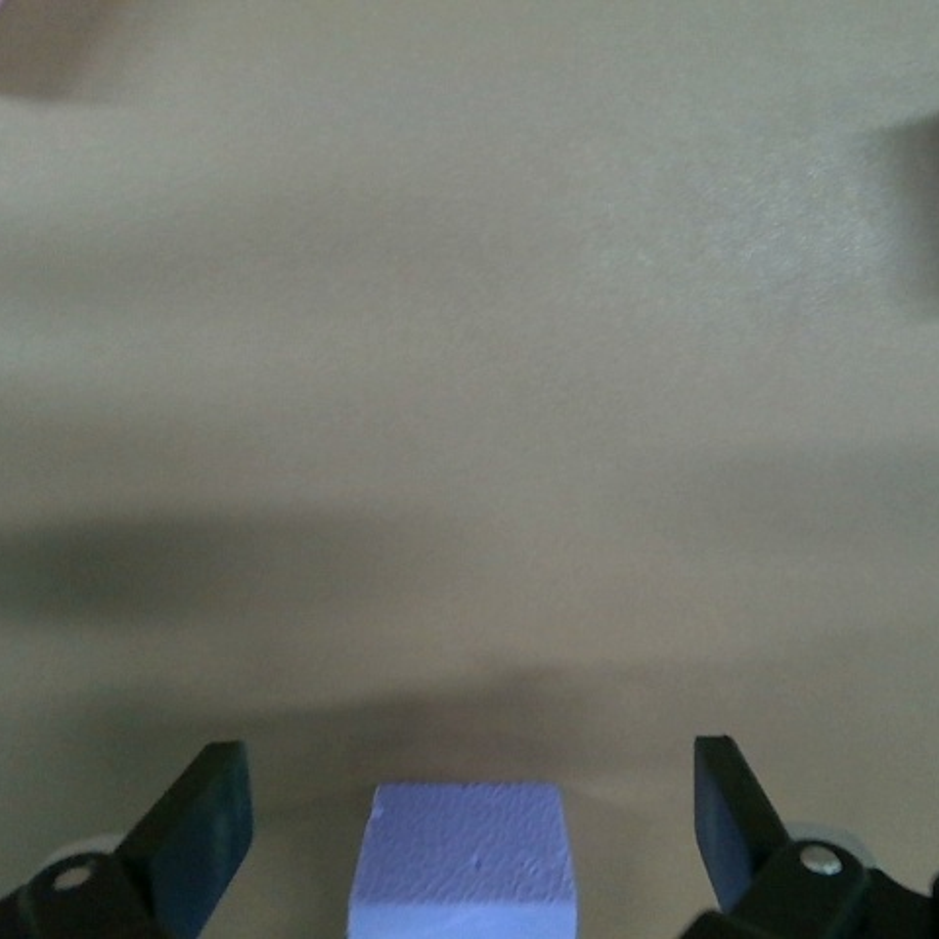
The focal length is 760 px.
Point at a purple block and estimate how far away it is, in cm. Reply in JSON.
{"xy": [464, 865], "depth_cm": 20.9}
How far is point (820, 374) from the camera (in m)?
0.23
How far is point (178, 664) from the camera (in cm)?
23.8
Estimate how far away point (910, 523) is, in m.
0.24
